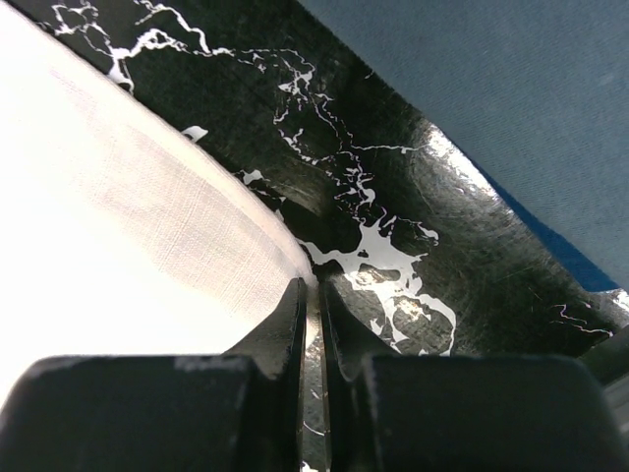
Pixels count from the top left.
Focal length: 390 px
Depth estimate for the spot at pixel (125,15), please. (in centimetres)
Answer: 12.8 cm.
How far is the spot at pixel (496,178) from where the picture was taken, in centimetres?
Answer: 10.1 cm.
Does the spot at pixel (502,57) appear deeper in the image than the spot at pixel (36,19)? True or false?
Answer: False.
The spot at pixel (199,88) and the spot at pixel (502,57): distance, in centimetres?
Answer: 9.8 cm.
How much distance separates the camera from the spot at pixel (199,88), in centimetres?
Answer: 13.5 cm.
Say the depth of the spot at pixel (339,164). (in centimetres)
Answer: 13.9 cm.
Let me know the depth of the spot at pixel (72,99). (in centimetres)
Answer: 14.3 cm.
